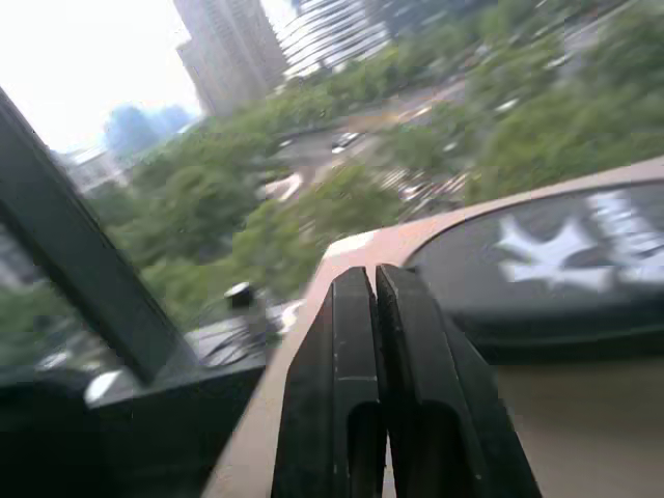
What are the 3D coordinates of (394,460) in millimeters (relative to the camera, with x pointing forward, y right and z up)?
(68, 10, -35)

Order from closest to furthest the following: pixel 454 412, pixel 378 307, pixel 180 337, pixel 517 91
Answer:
pixel 454 412
pixel 378 307
pixel 517 91
pixel 180 337

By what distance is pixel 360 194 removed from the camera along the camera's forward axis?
0.905 metres

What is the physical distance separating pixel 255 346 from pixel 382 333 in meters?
0.810

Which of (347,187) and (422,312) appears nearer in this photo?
(422,312)

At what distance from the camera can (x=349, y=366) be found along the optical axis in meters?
0.063

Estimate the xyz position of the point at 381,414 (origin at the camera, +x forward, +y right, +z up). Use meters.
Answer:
(0.062, 0.007, -0.025)

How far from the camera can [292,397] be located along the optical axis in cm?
6.3

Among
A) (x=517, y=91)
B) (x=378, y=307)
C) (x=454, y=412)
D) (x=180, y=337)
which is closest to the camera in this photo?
(x=454, y=412)

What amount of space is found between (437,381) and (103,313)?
3.477 ft

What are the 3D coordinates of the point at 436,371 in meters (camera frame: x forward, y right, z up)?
(0.062, 0.016, -0.019)

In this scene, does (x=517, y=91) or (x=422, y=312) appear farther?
(x=517, y=91)

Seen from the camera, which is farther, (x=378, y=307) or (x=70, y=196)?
(x=70, y=196)

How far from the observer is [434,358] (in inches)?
2.54

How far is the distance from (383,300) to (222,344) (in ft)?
2.890

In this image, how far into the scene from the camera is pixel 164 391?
0.817m

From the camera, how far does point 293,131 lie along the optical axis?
2.851ft

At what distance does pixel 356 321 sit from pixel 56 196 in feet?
3.577

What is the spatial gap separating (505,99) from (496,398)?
845 millimetres

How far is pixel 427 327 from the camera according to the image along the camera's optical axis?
0.231 ft

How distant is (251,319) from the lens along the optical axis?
0.949 meters

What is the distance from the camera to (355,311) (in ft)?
0.246
